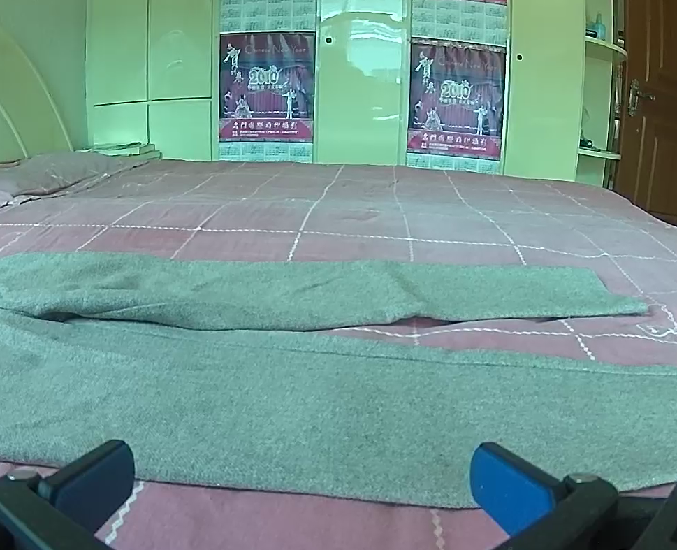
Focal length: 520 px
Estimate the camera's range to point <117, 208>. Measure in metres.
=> 0.85 metres.
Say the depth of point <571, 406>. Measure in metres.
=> 0.32 metres.
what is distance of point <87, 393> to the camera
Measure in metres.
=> 0.32 metres.
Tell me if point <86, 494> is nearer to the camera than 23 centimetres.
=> Yes.
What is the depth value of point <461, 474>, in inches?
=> 10 inches.
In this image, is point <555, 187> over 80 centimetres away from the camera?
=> Yes.
